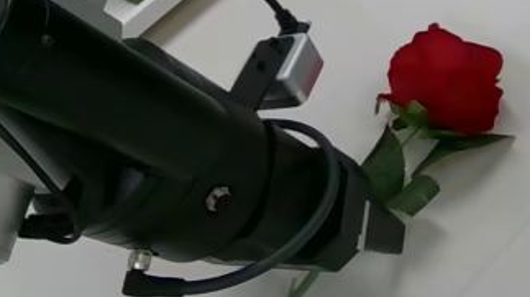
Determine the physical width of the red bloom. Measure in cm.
7.7 centimetres
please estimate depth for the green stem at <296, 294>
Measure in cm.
41.4 centimetres
